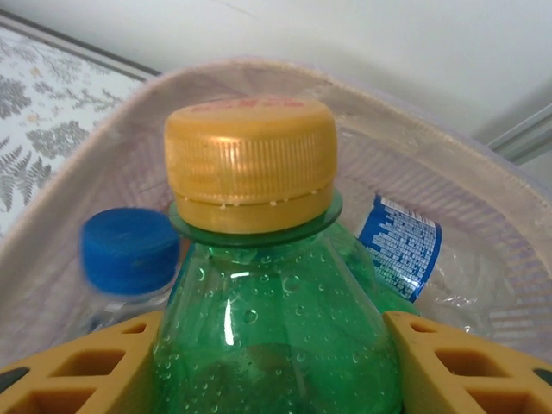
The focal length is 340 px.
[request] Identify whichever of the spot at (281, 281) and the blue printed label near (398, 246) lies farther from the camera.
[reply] As for the spot at (281, 281) and the blue printed label near (398, 246), the farther away is the blue printed label near (398, 246).
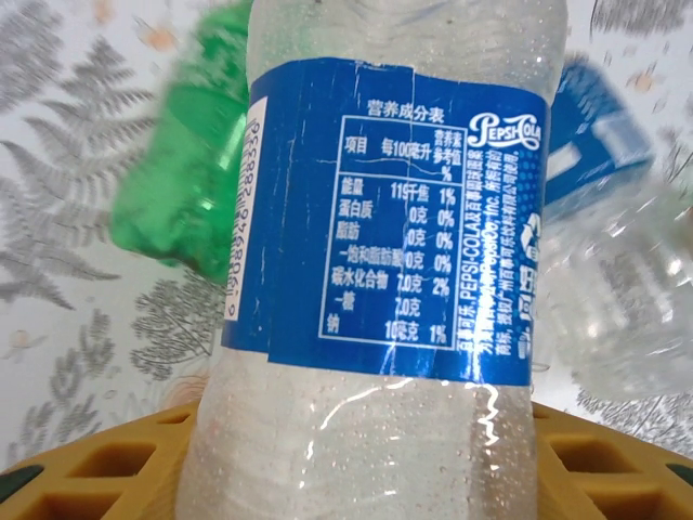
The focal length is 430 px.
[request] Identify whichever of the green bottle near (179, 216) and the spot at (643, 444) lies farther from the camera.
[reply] As for the green bottle near (179, 216) and the spot at (643, 444), the farther away is the green bottle near (179, 216).
